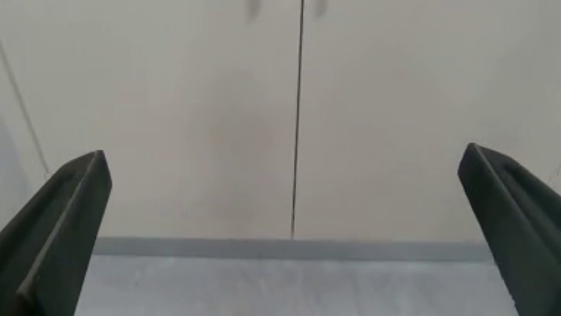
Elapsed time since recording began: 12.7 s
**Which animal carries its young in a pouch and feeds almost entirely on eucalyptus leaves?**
The koala carries its young in a pouch and eats mostly eucalyptus leaves.

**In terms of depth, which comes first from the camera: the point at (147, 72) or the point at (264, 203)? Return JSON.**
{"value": "point at (147, 72)"}

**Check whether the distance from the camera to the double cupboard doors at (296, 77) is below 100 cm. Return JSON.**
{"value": true}

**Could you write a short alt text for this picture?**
Two dark gripper fingers frame a pair of plain, pale cabinet doors above a grey surface.

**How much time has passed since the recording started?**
12.7 s

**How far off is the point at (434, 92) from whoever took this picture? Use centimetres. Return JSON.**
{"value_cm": 60.8}

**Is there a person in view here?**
No, nobody is visible.

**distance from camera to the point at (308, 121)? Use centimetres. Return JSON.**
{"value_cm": 62.8}

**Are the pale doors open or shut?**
The pale doors are shut, with only a thin dark gap between them.

